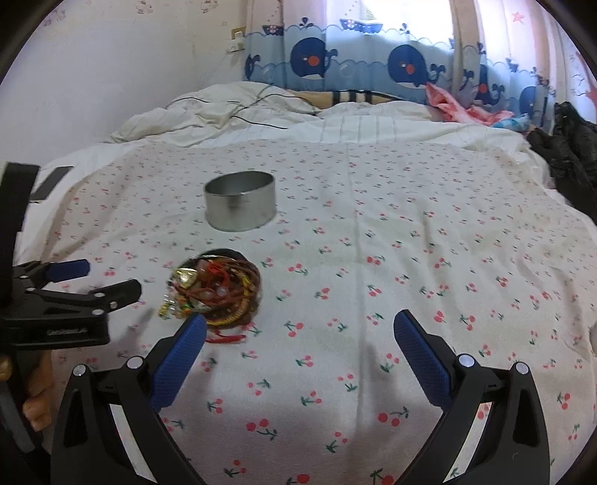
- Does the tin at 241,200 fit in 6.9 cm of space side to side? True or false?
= False.
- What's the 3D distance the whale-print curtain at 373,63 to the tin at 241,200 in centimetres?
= 104.1
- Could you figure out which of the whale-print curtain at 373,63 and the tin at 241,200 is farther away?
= whale-print curtain
